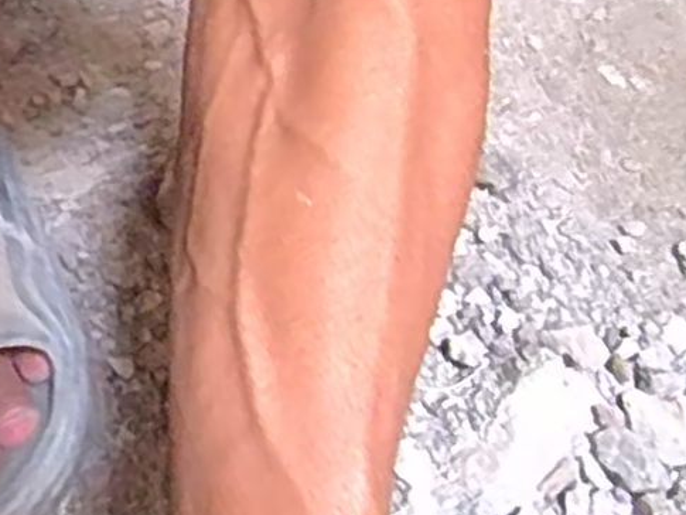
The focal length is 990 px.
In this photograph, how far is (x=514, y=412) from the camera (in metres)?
0.403

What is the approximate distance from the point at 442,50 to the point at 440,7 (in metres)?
0.011

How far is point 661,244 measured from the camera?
472 mm

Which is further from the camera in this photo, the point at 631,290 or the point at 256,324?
the point at 631,290

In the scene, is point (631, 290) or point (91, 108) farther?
point (91, 108)

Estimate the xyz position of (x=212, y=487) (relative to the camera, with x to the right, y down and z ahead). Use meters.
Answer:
(-0.028, 0.050, 0.223)

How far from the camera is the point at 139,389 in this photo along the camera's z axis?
41.2 cm

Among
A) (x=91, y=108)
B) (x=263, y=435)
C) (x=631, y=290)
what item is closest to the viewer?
(x=263, y=435)

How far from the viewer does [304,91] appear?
23.7 centimetres

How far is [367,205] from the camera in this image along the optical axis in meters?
0.228

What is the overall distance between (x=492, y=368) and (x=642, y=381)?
0.066m

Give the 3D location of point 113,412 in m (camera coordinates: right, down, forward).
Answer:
(-0.090, 0.060, 0.405)

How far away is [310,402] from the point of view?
220mm

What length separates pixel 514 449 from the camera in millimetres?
394

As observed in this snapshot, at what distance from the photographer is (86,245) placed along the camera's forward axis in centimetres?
45.3

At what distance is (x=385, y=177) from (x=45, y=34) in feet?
1.290

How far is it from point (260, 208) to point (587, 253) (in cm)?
26.9

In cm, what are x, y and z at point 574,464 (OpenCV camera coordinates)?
(9.3, 8.2, 39.8)

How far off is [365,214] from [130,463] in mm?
203

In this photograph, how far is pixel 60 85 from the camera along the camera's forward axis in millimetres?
535

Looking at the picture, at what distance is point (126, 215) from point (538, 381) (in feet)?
0.657

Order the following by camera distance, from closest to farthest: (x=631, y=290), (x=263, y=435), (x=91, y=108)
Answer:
(x=263, y=435) < (x=631, y=290) < (x=91, y=108)
